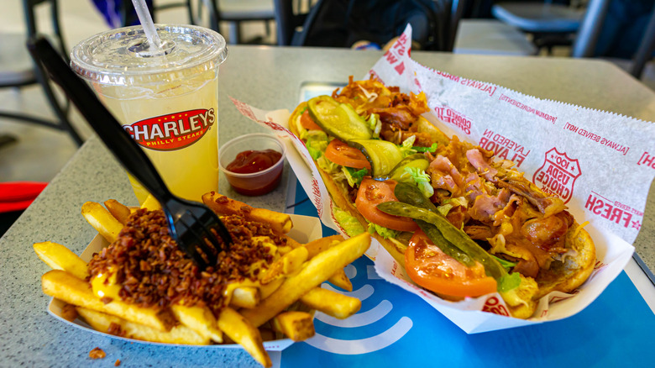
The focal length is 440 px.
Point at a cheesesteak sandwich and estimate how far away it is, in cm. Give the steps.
Pixel: (440, 200)
Edges: (299, 107), (573, 288)
Apparent size = sqrt((573 - 299)^2 + (288 - 107)^2) = 328 px
Real size ≈ 22.1 cm
Distance from the camera = focal length * real size / apparent size = 440 * 22.1 / 328 = 29.6 cm
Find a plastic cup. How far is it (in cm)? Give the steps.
Pixel: (161, 98)
Edges: (124, 28), (210, 191)
Apparent size = sqrt((210 - 124)^2 + (191 - 28)^2) = 184 px
Real size ≈ 11.2 cm
Distance from the camera = focal length * real size / apparent size = 440 * 11.2 / 184 = 26.8 cm
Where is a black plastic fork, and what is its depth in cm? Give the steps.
Pixel: (135, 161)
Edges: (31, 40), (216, 260)
Apparent size = sqrt((216 - 31)^2 + (260 - 40)^2) = 287 px
Real size ≈ 13.5 cm
Distance from the camera = focal length * real size / apparent size = 440 * 13.5 / 287 = 20.7 cm
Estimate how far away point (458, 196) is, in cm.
30.5
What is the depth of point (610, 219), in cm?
27.4
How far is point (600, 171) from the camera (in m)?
0.286
